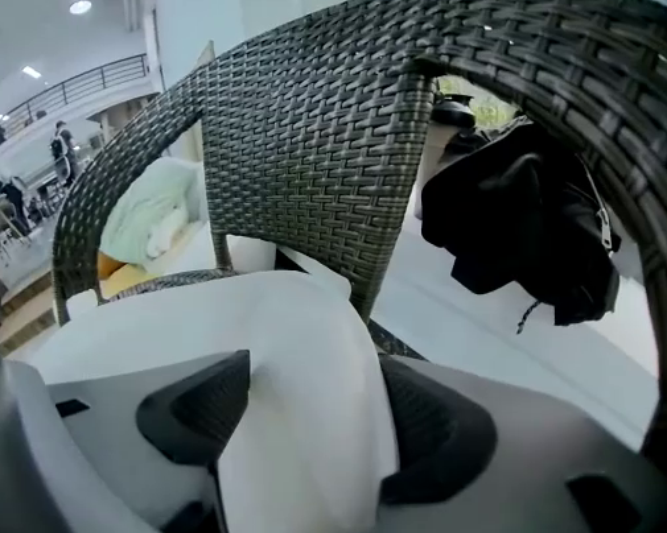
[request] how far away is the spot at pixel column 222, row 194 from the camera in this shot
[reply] Approximately 23.2 centimetres.
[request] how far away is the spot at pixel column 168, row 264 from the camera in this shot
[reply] Approximately 48.6 centimetres.
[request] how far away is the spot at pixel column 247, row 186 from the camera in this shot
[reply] Approximately 21.6 centimetres.
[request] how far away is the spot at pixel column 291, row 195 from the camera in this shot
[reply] Approximately 19.4 centimetres.
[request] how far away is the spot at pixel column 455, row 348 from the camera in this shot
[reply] Approximately 38.4 centimetres.
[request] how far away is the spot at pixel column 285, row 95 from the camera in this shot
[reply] Approximately 15.7 centimetres.
